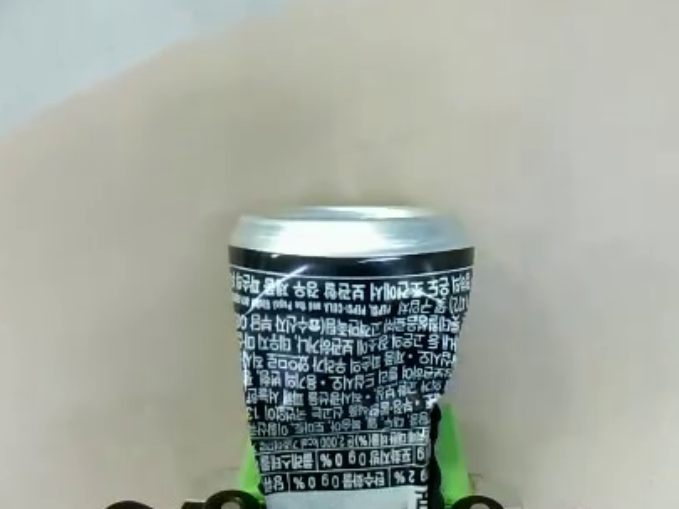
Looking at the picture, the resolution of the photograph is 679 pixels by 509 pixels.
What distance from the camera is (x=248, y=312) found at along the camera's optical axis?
111 mm

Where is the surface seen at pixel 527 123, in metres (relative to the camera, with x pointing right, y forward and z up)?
(0.048, 0.147, 0.034)

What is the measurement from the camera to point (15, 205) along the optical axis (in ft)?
0.512

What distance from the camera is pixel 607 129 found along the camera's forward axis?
14.6cm

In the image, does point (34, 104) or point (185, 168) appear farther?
point (34, 104)

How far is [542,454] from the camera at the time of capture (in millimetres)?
158

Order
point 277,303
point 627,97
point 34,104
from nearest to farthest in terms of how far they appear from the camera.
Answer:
point 277,303, point 627,97, point 34,104

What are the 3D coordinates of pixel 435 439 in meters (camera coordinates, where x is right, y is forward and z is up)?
(0.019, 0.117, -0.037)

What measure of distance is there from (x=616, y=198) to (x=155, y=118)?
0.400 ft

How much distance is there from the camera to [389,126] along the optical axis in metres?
0.149

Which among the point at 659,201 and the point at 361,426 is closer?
the point at 361,426

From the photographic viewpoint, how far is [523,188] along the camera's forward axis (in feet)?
0.490

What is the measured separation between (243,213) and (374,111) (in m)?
0.042

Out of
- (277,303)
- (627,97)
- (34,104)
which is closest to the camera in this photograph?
(277,303)

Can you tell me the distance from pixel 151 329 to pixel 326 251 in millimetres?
74

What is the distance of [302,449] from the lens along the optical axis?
0.115 m

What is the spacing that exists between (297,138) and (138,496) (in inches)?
4.50

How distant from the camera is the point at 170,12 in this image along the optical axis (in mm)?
999

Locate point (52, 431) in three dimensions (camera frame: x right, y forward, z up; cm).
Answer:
(-8.7, 16.4, -5.3)

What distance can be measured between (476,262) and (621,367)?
2.04 inches

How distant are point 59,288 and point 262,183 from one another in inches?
2.58

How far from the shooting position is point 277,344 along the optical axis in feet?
0.365

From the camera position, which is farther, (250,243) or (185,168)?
(185,168)
